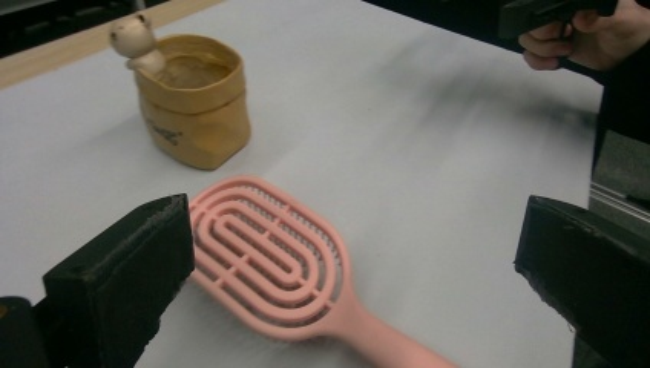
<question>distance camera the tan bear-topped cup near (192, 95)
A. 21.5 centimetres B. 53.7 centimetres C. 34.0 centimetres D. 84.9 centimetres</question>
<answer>A. 21.5 centimetres</answer>
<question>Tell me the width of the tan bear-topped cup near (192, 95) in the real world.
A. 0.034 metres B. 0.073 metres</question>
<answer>B. 0.073 metres</answer>
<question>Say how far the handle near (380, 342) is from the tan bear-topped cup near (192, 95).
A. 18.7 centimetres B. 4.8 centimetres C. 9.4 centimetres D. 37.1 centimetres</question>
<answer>A. 18.7 centimetres</answer>
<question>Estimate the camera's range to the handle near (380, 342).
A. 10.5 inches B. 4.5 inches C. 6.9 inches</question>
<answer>C. 6.9 inches</answer>
